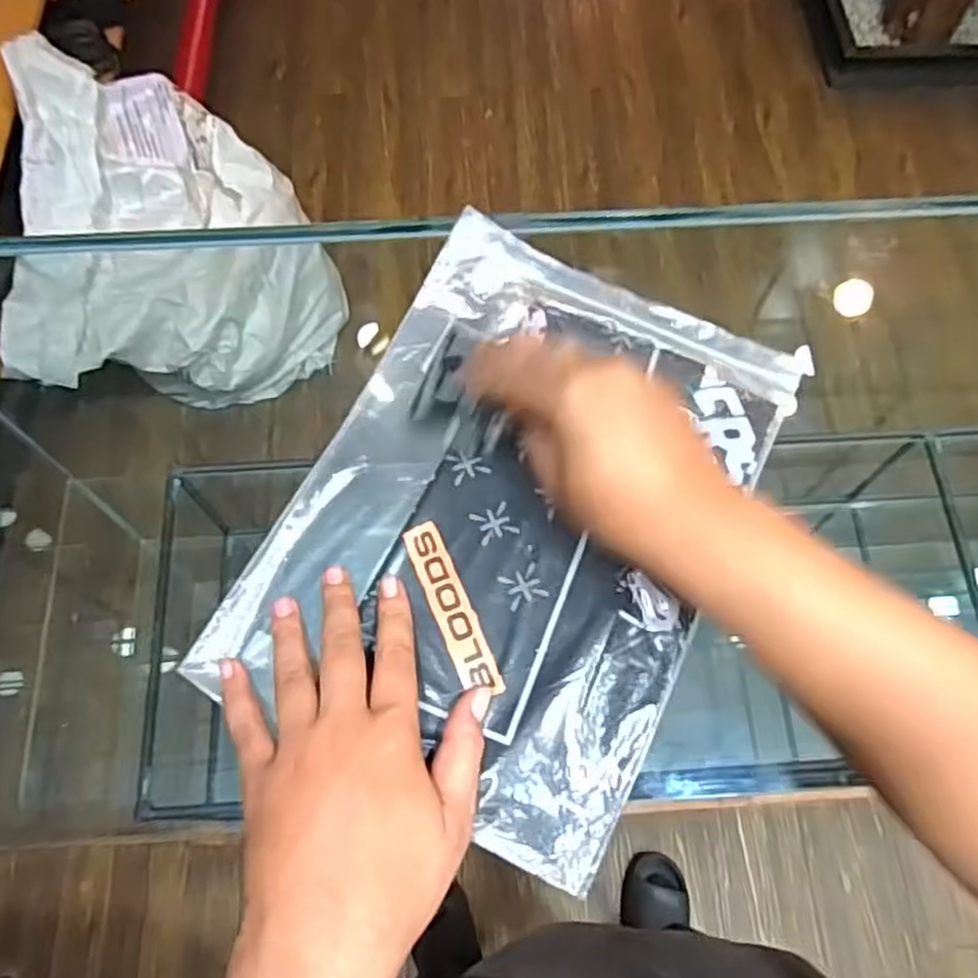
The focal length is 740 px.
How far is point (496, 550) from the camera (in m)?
0.42
